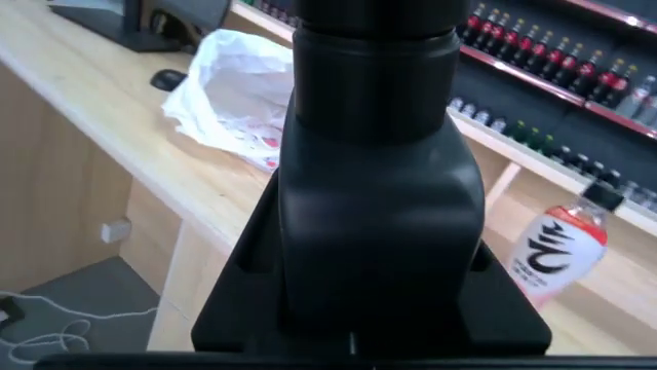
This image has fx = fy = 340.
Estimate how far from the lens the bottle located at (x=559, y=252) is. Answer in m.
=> Roughly 0.314 metres from the viewpoint.
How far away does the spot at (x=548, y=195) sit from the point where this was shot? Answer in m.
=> Roughly 0.623 metres from the viewpoint.
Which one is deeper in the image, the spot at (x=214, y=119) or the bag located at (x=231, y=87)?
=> The bag located at (x=231, y=87) is more distant.
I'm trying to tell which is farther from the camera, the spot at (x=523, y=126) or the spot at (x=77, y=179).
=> The spot at (x=523, y=126) is farther.
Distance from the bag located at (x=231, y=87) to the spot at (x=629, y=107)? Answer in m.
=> Best guess: 1.948 metres.
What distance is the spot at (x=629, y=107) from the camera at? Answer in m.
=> 1.648 metres, roughly.
